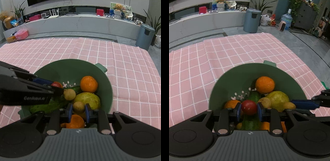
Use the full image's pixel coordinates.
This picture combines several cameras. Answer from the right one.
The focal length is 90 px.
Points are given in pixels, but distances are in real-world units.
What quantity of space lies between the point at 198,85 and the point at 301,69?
1.298 feet

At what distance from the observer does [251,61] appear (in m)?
0.330

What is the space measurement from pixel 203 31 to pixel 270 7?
1.574m

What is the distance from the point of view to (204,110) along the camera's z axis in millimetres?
194

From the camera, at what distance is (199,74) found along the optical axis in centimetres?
25.7

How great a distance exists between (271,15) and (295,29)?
974 millimetres

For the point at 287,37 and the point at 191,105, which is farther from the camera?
the point at 287,37

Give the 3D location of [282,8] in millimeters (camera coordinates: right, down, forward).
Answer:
(832, -1862, 1711)

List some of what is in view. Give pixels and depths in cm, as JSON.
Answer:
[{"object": "grey bin", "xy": [252, 20], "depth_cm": 120.4}, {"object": "cucumber", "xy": [254, 96], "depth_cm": 20.4}, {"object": "yellow-green pear-like fruit", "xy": [278, 99], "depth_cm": 18.2}, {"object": "red fruit", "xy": [249, 107], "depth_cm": 13.5}, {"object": "pink checked cloth", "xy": [188, 74], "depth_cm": 24.9}, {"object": "green bowl", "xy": [237, 76], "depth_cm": 20.5}]

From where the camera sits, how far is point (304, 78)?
0.326m

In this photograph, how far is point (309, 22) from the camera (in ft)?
6.752

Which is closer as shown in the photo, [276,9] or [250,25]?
[250,25]

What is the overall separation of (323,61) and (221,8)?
2168 millimetres

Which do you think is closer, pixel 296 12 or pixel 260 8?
pixel 260 8

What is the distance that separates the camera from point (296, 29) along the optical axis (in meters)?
2.278

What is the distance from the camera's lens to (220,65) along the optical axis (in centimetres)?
29.3

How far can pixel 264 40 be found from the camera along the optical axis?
1.482 feet

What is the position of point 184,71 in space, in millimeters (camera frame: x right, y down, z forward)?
(-218, -30, 253)
